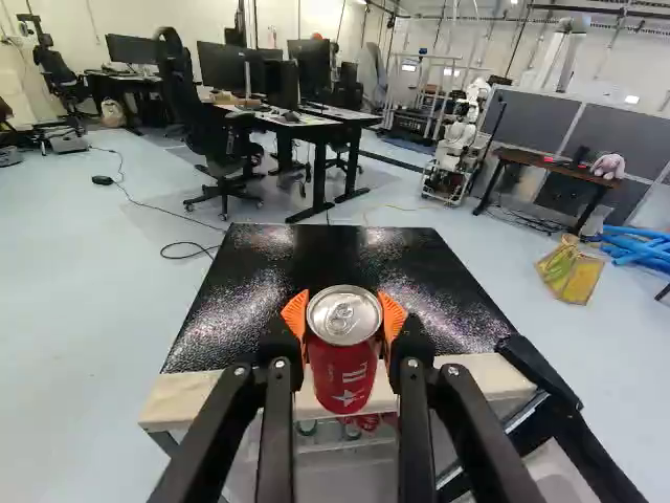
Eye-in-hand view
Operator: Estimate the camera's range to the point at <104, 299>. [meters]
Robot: 1.281 meters
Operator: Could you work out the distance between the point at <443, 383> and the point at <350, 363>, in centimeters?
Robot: 6.8 centimeters
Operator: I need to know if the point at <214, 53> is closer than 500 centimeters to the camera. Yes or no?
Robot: Yes
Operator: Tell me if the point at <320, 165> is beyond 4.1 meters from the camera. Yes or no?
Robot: No
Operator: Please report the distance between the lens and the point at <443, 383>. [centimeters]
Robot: 12.1 centimeters
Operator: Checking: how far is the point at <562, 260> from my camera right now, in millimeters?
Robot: 1789 millimeters
